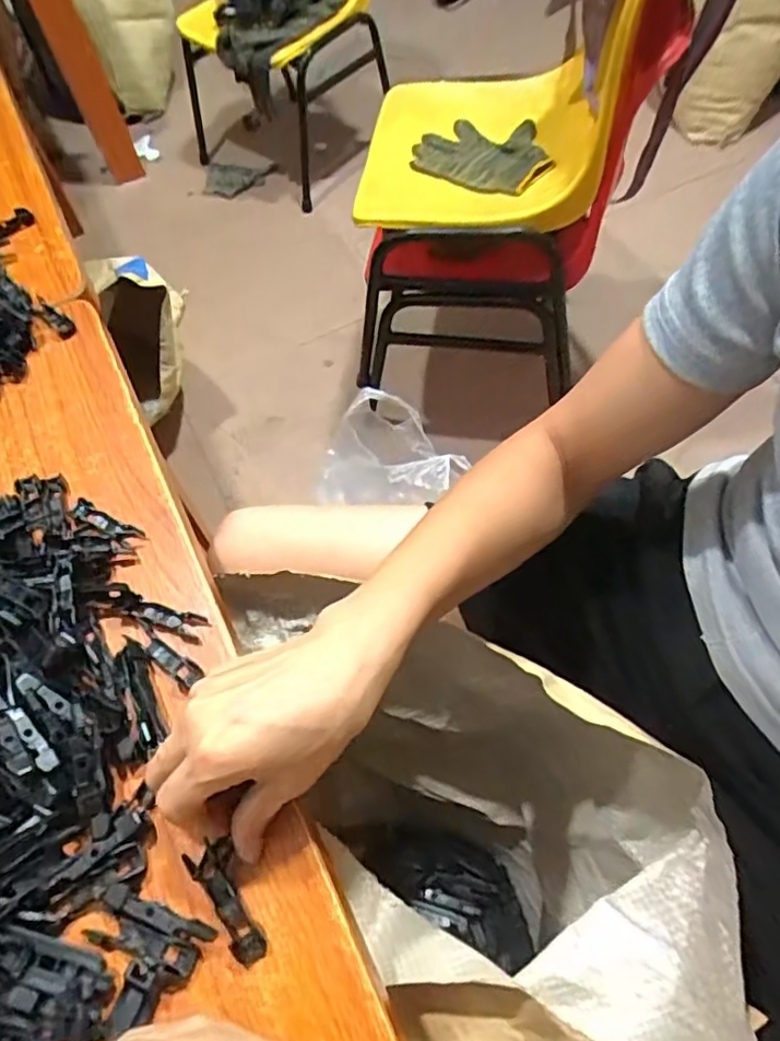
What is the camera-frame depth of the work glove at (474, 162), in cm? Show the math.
Edge pixels: (410, 162), (554, 162)
Actual span across the view: about 21.7 cm
Apparent span = 554 - 410 = 144 px
Focal length: about 640 px
Distance from the camera = focal length * actual span / apparent span = 640 * 21.7 / 144 = 96.4 cm
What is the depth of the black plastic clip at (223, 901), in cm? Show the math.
Edge pixels: (204, 846), (262, 959)
Actual span across the view: about 5.9 cm
Apparent span = sqrt((262 - 204)^2 + (959 - 846)^2) = 127 px
Distance from the camera = focal length * actual span / apparent span = 640 * 5.9 / 127 = 29.7 cm
